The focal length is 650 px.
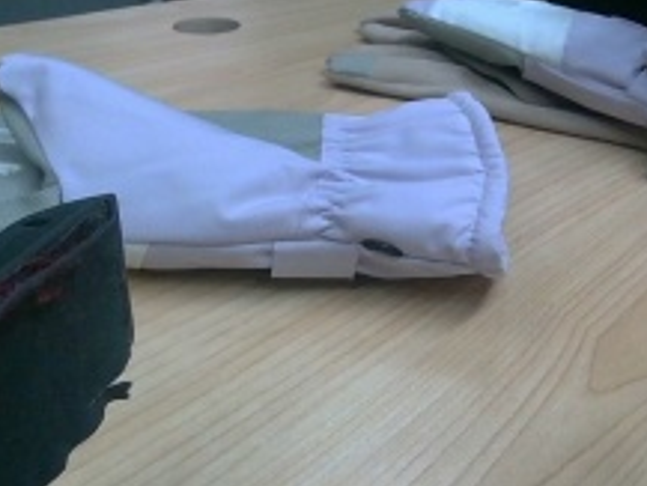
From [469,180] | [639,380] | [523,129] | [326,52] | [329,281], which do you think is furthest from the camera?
[326,52]

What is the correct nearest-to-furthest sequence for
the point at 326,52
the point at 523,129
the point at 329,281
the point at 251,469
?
the point at 251,469 → the point at 329,281 → the point at 523,129 → the point at 326,52

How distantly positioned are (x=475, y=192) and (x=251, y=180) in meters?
0.070

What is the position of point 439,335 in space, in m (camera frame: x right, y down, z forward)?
(0.036, 0.028, 0.197)

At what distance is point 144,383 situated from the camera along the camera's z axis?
184 mm

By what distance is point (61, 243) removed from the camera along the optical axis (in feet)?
0.257

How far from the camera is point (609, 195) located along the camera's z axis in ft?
0.885

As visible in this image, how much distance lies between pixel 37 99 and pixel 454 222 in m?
0.149

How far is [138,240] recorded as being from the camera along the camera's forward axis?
0.208 m

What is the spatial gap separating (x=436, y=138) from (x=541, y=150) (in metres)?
0.104

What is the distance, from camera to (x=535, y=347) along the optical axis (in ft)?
0.631

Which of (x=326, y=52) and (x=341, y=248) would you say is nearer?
(x=341, y=248)

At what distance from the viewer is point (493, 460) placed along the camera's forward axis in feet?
0.521

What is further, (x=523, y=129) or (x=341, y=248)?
(x=523, y=129)

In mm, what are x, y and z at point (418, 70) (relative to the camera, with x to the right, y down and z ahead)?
(56, -101, 368)

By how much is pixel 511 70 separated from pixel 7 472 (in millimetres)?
335

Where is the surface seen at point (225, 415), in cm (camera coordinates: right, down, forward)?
(-2.5, 4.4, 17.3)

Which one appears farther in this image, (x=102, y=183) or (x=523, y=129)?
(x=523, y=129)

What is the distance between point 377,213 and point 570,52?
17.9 cm

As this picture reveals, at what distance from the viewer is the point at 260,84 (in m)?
0.379

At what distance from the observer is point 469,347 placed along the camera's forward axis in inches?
7.59

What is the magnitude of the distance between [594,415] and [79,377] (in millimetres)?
138

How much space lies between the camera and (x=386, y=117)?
0.818 feet
